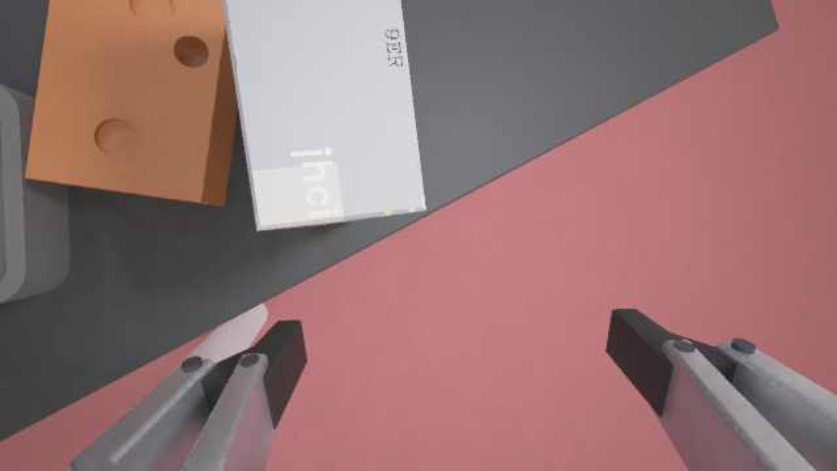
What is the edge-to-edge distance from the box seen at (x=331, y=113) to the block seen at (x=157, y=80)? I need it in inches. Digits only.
1.1

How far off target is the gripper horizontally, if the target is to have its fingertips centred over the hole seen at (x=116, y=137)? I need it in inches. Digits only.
7.0

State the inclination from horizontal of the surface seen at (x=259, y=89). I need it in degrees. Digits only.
0

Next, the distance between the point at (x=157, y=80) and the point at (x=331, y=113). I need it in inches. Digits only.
7.8

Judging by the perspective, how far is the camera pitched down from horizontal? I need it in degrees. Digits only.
75

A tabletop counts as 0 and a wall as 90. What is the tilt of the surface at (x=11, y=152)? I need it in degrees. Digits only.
0

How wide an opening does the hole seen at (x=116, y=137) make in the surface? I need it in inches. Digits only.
0.8

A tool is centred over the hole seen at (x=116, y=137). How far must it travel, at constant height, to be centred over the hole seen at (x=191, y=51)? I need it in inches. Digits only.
2.5

